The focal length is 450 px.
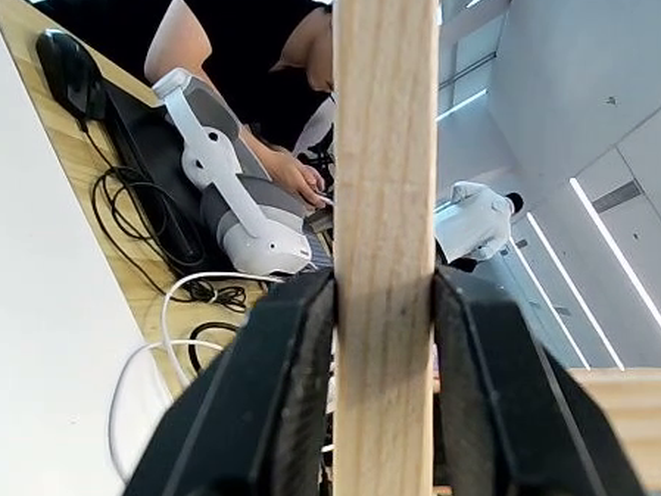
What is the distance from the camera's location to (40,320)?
31.5 centimetres

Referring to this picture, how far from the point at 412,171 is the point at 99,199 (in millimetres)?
429

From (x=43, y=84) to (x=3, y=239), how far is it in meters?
0.225

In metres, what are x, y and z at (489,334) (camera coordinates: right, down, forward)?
(0.024, 0.013, 0.066)

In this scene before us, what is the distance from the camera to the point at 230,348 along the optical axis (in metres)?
0.069

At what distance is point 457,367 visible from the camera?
0.075 m

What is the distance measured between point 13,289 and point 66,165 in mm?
172

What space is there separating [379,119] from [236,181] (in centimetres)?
45.8

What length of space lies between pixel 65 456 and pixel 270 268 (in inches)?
11.99

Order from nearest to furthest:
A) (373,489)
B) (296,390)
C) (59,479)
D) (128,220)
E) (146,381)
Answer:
(296,390) → (373,489) → (59,479) → (146,381) → (128,220)

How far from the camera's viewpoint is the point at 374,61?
9.7cm

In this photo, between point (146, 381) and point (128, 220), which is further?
point (128, 220)

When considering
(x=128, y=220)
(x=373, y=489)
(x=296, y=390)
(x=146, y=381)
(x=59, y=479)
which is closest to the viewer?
(x=296, y=390)

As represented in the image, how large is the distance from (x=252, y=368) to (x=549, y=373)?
1.66 inches

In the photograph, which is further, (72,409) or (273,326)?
(72,409)

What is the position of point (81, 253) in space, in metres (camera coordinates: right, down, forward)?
(-0.194, 0.005, 0.380)

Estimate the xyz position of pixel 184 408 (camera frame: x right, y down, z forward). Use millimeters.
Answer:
(-19, 21, 62)

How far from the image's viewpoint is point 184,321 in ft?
1.543

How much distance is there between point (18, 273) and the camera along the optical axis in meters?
0.320

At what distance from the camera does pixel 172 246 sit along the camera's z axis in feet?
1.658

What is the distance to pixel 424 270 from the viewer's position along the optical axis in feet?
0.302

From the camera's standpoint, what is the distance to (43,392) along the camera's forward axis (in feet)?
0.947

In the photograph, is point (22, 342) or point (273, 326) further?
point (22, 342)
